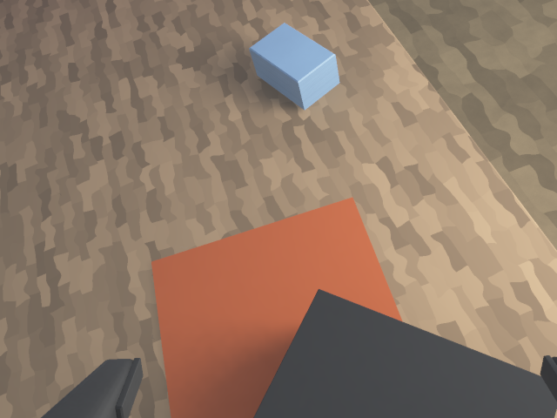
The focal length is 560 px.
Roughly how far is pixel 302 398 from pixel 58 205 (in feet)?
1.240

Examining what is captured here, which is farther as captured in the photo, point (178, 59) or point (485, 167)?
point (178, 59)

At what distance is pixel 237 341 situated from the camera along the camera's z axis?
1.625 feet

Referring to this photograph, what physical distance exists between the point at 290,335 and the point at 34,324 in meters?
0.254

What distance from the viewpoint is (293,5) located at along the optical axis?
0.733 metres

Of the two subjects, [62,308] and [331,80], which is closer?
[62,308]

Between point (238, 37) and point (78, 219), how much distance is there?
304 mm

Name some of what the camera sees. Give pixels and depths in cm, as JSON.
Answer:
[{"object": "block", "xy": [295, 65], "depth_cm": 60.7}]

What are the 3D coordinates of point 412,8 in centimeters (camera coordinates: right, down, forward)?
(40.7, -60.7, 170.5)

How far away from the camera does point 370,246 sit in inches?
20.46

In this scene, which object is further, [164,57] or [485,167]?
[164,57]

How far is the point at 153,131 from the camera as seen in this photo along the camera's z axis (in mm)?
658

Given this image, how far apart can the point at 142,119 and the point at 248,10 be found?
0.212 metres

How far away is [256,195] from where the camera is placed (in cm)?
57.9

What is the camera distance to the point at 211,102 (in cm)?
66.6

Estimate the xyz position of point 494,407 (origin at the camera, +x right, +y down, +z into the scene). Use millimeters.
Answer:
(138, 127, 360)

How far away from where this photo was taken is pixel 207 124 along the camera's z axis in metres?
0.648

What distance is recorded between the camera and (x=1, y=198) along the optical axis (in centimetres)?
64.8
